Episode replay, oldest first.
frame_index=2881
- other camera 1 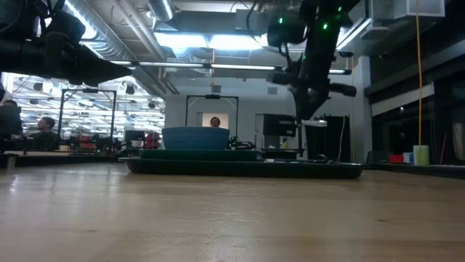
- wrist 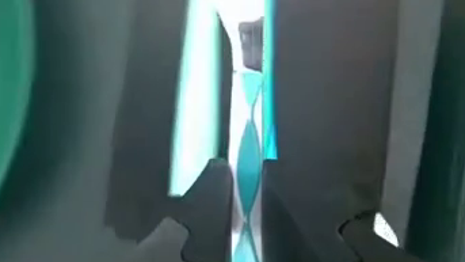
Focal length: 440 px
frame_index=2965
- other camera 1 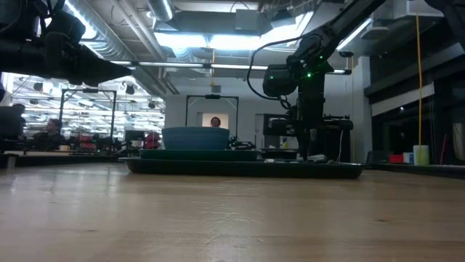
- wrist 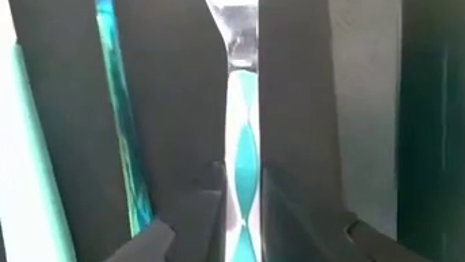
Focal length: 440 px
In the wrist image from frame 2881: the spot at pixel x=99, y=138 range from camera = 0.21 meters
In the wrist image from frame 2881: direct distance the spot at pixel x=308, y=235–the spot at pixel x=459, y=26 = 0.17 meters
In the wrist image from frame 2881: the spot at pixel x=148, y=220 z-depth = 0.21 meters
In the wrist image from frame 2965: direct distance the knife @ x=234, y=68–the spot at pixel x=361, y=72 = 0.04 meters
